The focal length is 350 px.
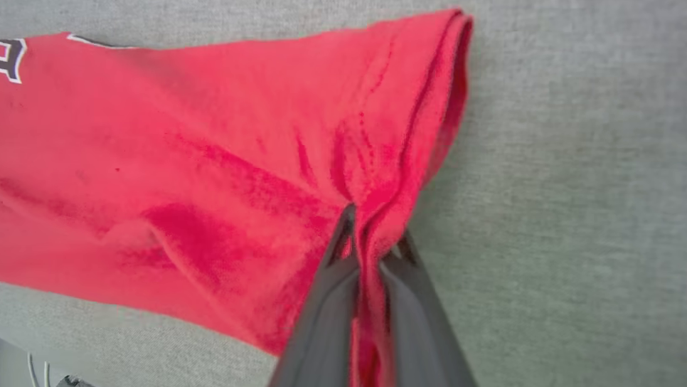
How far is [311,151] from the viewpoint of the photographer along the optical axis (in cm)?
12.6

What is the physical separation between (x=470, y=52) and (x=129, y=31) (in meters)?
0.16

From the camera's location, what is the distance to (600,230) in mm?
104

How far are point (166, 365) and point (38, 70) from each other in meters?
0.17

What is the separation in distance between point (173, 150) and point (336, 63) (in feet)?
0.29

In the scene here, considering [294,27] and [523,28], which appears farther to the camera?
[294,27]

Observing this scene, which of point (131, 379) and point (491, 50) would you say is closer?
point (491, 50)

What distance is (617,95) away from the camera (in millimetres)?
101

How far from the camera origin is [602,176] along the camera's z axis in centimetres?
10.3

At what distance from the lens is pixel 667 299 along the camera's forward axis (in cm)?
9.8

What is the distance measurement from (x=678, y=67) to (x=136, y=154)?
0.22 meters

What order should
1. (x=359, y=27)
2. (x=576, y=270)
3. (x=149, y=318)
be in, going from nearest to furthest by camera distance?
(x=576, y=270) → (x=359, y=27) → (x=149, y=318)

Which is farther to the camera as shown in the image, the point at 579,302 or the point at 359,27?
the point at 359,27

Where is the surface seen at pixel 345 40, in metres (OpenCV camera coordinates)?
(0.001, -0.056, 0.127)

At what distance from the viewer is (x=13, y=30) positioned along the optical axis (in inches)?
8.38

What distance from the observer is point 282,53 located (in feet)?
0.45

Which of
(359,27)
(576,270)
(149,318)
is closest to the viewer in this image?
(576,270)

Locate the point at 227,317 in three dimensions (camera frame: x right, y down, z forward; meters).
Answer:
(-0.047, 0.051, 0.145)

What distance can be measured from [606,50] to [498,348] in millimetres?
105

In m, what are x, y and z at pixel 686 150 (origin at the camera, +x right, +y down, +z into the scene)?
(0.103, -0.013, 0.095)

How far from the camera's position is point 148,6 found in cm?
16.9

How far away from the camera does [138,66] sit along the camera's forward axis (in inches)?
6.44

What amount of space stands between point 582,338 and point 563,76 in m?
0.09
